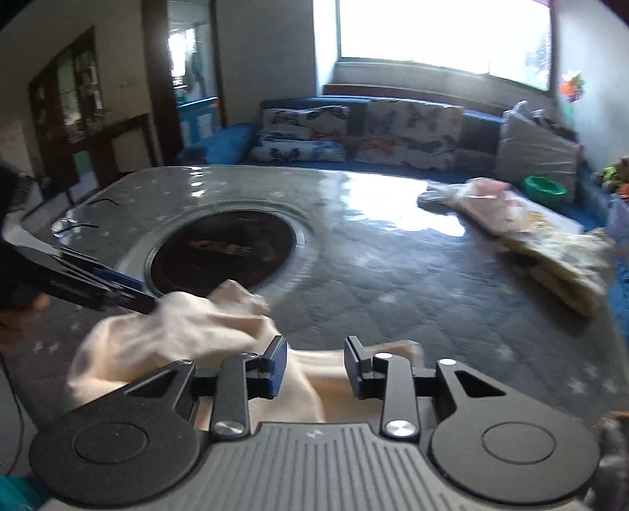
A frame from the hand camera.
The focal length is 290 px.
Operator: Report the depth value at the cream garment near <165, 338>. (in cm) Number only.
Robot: 21.3
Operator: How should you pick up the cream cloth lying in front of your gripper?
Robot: Pinch a raised fold of the fabric between your jaws and lift it gently.
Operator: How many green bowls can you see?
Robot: There is one green bowl.
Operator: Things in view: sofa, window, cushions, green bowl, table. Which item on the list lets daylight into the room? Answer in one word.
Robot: Window
